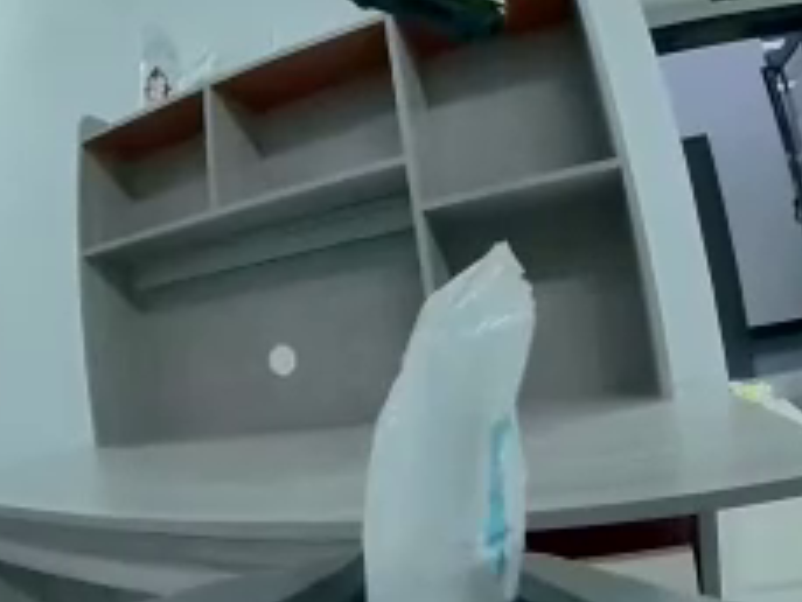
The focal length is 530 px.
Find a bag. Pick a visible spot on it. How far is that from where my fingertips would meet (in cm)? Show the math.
Where the fingertips would meet: pixel (480, 540), depth ≈ 11.0 cm
Bag: pixel (443, 495), depth ≈ 8.6 cm
Ahead = object depth − fingertip depth = 8.6 − 11.0 = -2.4 cm
Right of the fingertips ≈ -0.8 cm
Down from the fingertips ≈ -2.0 cm
Distance = √(ahead² + right² + down²) = √((-2.4)² + (-0.8)² + (-2.0)²) = 3.2 cm
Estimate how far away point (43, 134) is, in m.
1.095
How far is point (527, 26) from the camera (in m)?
0.753
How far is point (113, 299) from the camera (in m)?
0.884
